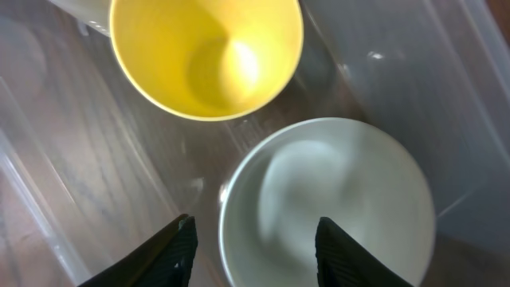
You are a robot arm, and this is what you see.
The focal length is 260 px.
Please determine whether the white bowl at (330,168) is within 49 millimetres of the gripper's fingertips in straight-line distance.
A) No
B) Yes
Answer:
A) No
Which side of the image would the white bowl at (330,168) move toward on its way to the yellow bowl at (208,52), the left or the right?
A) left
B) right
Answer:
A) left
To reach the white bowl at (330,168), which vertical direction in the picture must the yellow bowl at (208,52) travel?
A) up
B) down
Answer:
B) down
